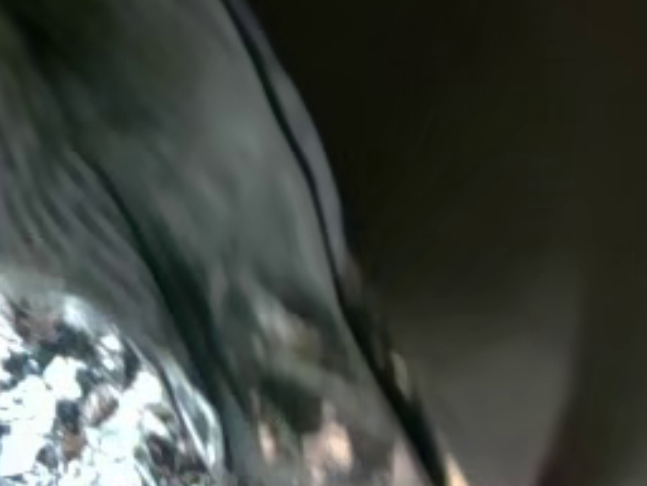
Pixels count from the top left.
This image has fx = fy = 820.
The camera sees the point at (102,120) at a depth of 0.072 m.
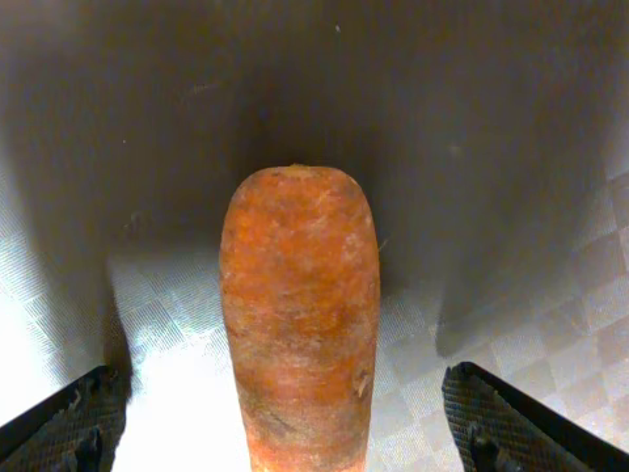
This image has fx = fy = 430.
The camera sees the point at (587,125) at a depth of 0.095 m.
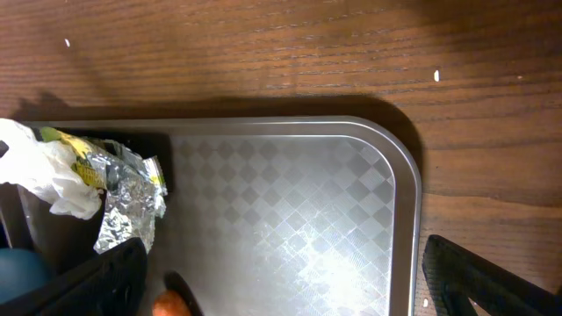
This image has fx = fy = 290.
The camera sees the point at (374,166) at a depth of 0.185 m.
